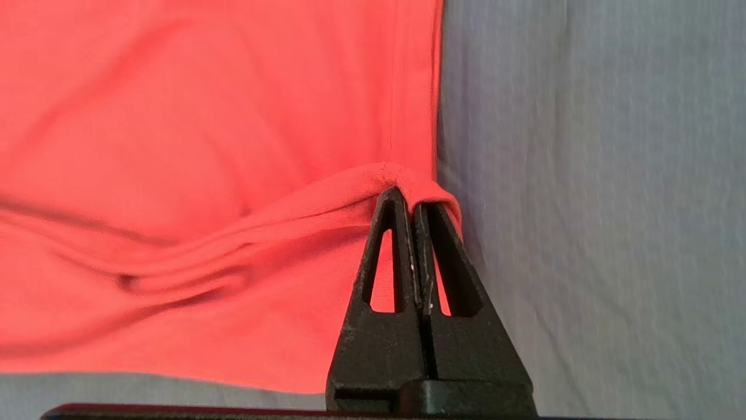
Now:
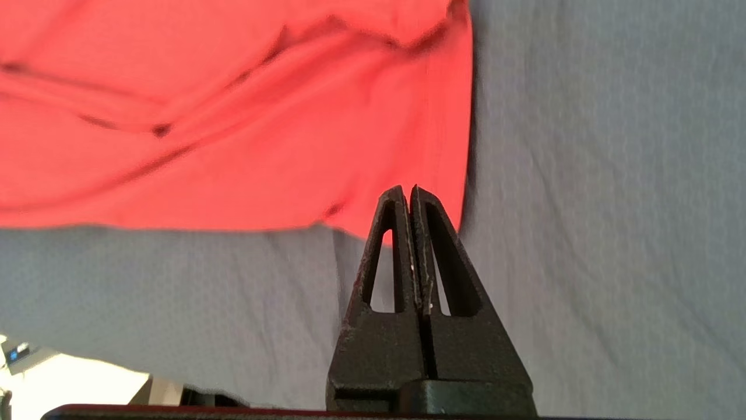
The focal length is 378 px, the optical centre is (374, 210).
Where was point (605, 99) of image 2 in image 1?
[611, 239]
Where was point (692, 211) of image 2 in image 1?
[720, 368]
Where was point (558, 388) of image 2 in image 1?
out of view
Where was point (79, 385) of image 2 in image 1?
out of view
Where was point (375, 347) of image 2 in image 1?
on the gripper
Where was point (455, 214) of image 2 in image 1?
hidden
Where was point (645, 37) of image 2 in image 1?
[650, 170]
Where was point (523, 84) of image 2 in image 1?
[520, 223]
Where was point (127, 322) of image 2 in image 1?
out of view
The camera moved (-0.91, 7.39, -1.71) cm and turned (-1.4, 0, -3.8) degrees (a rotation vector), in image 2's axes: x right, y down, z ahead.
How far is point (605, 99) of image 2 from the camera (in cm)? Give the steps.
Match in image 1: (611, 239)
Lens distortion: small
Without the rotation = (611, 239) rotated by (1.4, 0, 3.8) degrees = (608, 245)
Parallax in y = 245 - 99 = 146 px
Pixels from centre = 245 - 210 = 35 px
Depth = (focal length * move down - pixels from centre * move ahead) / parallax = (378 * 7.39 - 35 * (-1.71)) / 146 = (2793.42 - (-59.85)) / 146 = 2853.27 / 146 = 19.5 cm
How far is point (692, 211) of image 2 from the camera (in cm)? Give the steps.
Match in image 1: (720, 368)
Lens distortion: small
Without the rotation = (720, 368) rotated by (1.4, 0, 3.8) degrees = (706, 380)
Parallax in y = 380 - 211 = 169 px
Pixels from centre = 380 - 210 = 170 px
Depth = (focal length * move down - pixels from centre * move ahead) / parallax = (378 * 7.39 - 170 * (-1.71)) / 169 = (2793.42 - (-290.7)) / 169 = 3084.12 / 169 = 18.2 cm
